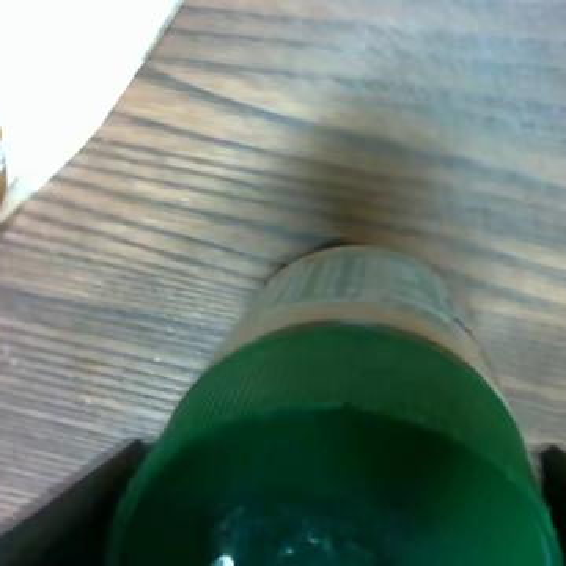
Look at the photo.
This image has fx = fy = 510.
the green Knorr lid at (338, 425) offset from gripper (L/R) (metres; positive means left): 0.002
